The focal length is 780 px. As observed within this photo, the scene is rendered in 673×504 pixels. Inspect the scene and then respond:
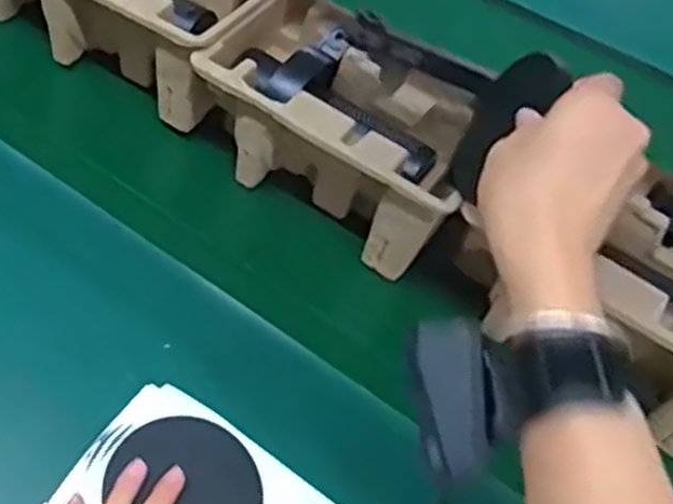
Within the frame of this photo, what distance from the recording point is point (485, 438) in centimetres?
35.8

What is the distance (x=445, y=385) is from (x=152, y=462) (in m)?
0.197

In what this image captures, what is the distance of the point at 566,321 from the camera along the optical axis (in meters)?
0.364

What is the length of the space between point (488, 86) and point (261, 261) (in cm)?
22.1

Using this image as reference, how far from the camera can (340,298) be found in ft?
2.066

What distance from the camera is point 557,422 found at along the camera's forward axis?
0.347 m

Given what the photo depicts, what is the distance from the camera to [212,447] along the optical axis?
0.482 metres

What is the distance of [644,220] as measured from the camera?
0.597 meters

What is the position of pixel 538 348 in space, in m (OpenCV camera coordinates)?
(0.082, 0.041, 0.362)

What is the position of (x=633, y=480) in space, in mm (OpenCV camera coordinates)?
(108, 86, 330)

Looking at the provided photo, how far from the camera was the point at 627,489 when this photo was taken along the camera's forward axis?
12.91 inches

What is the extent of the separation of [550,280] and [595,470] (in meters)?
0.084

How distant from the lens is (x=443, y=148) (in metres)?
0.629

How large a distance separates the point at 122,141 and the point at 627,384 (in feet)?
1.648

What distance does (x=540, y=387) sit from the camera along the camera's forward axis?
1.173ft

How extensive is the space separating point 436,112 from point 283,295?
185 millimetres

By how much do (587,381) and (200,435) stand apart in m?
0.237

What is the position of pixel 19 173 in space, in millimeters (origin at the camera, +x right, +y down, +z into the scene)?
(-249, -62, 573)
